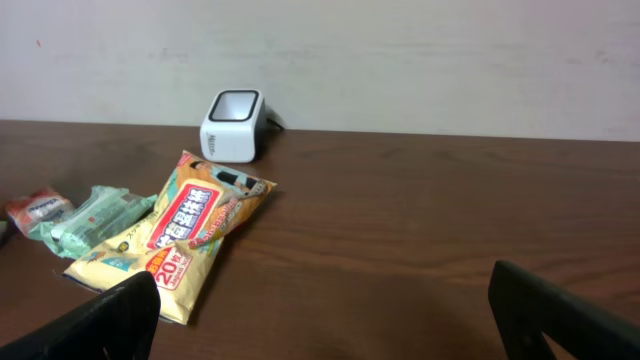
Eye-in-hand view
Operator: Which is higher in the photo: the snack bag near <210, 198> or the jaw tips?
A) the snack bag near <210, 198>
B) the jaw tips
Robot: A)
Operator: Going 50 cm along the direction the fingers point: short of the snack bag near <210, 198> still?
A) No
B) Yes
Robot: A)
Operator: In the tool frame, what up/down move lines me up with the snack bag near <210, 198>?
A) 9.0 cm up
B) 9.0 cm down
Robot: B)
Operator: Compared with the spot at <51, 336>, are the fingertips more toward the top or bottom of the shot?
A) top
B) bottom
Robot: A)
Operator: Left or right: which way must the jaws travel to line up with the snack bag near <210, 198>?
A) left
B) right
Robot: A)
